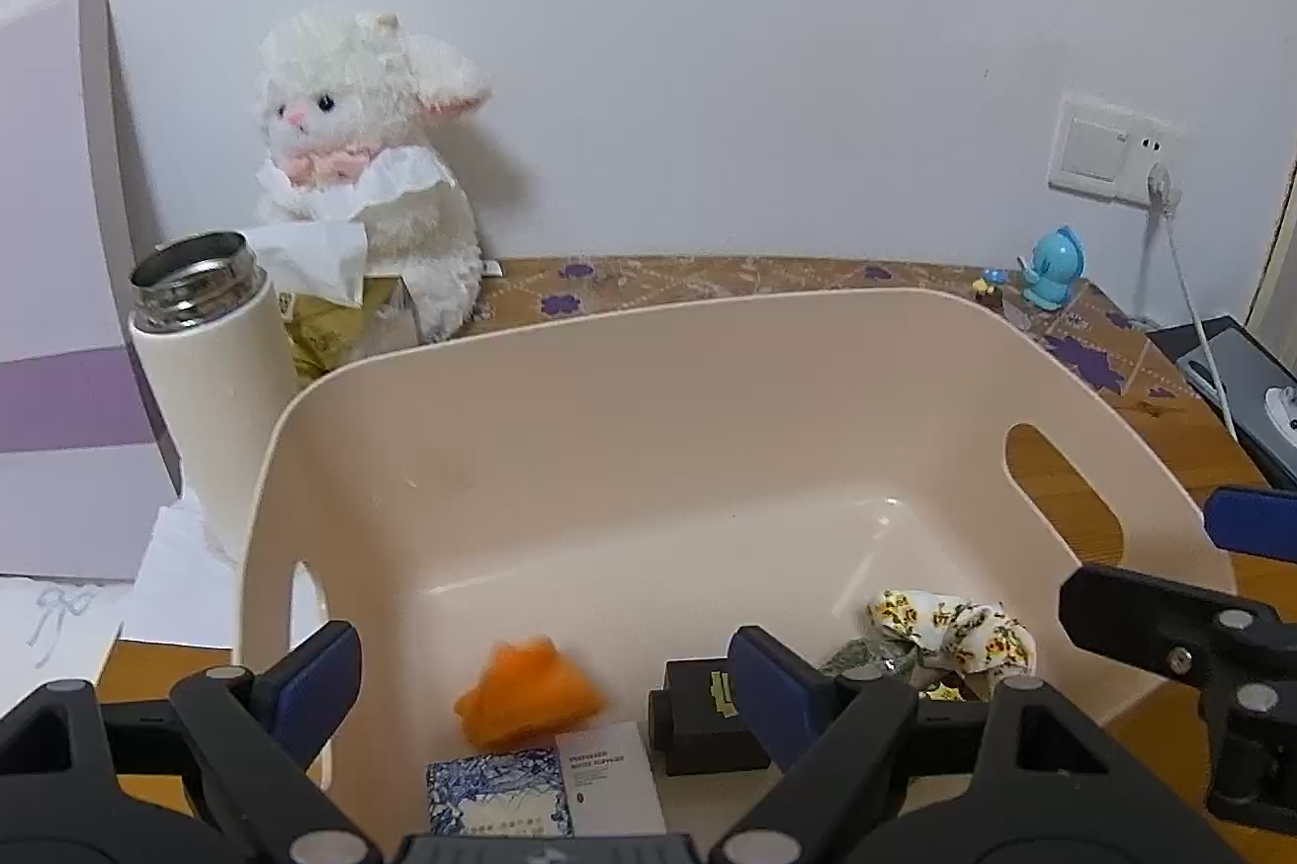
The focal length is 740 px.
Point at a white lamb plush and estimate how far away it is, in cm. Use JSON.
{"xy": [350, 88], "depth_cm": 40.1}
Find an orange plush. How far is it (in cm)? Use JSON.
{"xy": [532, 690], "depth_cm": 26.6}
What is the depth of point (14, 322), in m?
0.504
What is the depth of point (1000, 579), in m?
0.284
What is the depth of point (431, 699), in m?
0.286
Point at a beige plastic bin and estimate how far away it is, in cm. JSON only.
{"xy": [636, 485], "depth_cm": 32.2}
